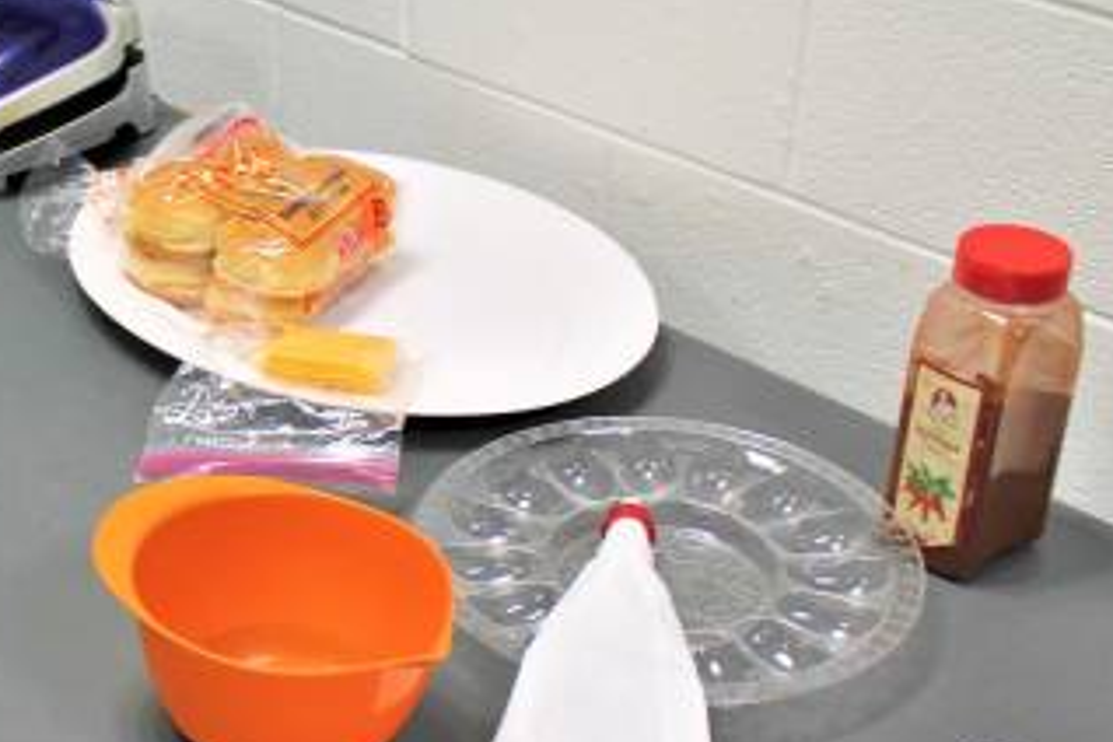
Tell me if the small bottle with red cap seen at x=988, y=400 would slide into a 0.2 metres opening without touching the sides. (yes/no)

yes

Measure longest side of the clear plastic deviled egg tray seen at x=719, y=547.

Probably 0.32 metres.

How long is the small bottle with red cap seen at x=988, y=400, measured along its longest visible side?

0.22 metres or so.

